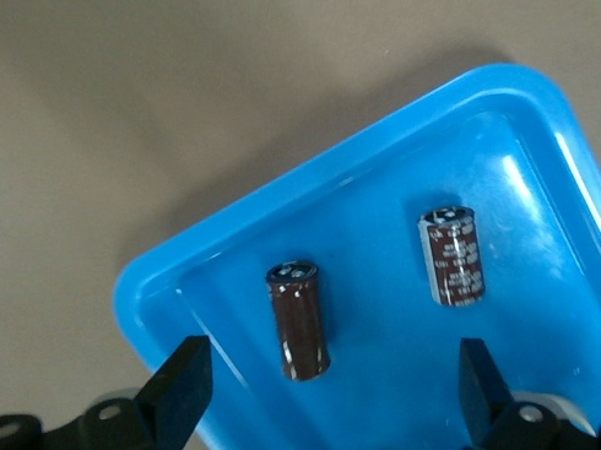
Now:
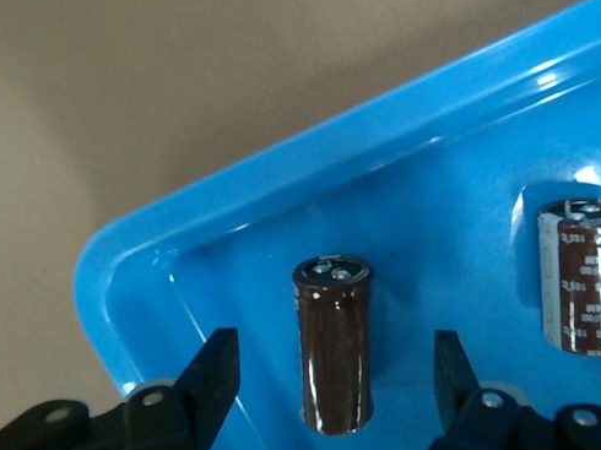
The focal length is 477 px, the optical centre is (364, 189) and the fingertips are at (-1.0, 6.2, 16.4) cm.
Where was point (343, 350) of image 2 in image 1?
[305, 323]
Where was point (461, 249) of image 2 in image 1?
[375, 247]
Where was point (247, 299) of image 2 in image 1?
[234, 298]
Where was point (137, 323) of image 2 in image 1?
[159, 324]
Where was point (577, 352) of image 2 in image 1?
[451, 304]
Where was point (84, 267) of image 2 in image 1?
[118, 291]
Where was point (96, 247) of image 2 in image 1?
[125, 276]
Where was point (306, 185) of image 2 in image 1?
[265, 220]
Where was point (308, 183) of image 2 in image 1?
[268, 219]
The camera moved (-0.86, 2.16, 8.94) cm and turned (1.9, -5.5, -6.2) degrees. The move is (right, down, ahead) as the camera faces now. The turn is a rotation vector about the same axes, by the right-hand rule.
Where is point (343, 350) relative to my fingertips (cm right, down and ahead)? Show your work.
Match in image 1: (305, 323)
Lens distortion: small, but the parallax is too slight for a reliable depth
Estimated depth ≈ 17.0 cm
Right of the camera = (x - centre x) · depth / focal length = (343 - 364) · 17.0 / 477 = -0.7 cm
Down from the camera = (y - centre y) · depth / focal length = (350 - 189) · 17.0 / 477 = 5.7 cm
Offset = (right, down, depth) - fingertips = (-0.7, 5.7, 17.0) - (-1.0, 6.2, 16.4) = (0.3, -0.5, 0.6) cm
Between the fingers? maybe
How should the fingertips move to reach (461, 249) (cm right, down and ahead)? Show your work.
Match in image 1: (375, 247)
Lens distortion: small
Corrected for the turn = (375, 247) rotated by (-1.9, 5.5, 6.2) degrees = (414, 267)
Shift in x = 414 - 461 = -47 px
Pixels from centre = 414 - 364 = 50 px
Depth = (focal length · move right - pixels from centre · move ahead) / shift = (477 · (-0.86) - 50 · 8.94) / (-47) = (-410.22 - 447) / (-47) = -857.22 / (-47) = 18.2 cm
Right of the camera = (x - centre x) · depth / focal length = (461 - 364) · 18.2 / 477 = 3.7 cm
Down from the camera = (y - centre y) · depth / focal length = (249 - 189) · 18.2 / 477 = 2.3 cm
Offset = (right, down, depth) - fingertips = (3.7, 2.3, 18.2) - (-1.0, 6.2, 16.4) = (4.7, -3.9, 1.8) cm
Between the fingers? no
